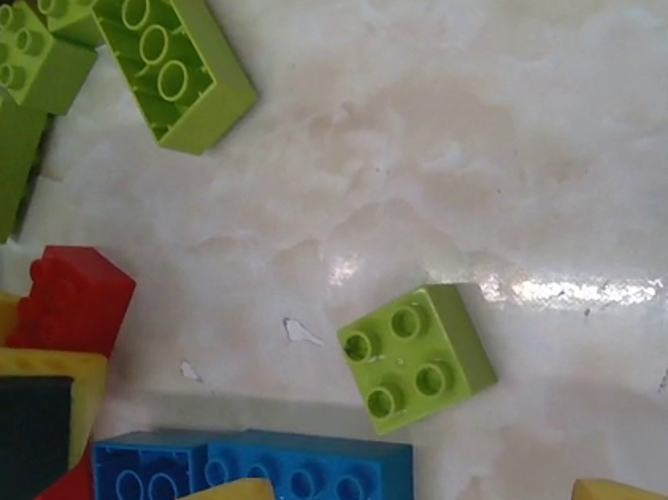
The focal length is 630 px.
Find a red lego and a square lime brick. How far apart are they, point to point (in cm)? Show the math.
Red lego: at (75, 307), depth ≈ 22.8 cm
Square lime brick: at (416, 359), depth ≈ 16.5 cm
Offset across the image ≈ 12.6 cm
Depth offset = 22.8 − 16.5 = 6.3 cm
Total distance = √(offset across the image² + depth offset²) = √(12.6² + 6.3²) = 14.1 cm
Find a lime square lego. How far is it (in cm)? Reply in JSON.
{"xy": [43, 69], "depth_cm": 23.9}
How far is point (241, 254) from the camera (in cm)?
21.7
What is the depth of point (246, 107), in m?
0.209
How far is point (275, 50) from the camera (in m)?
0.210
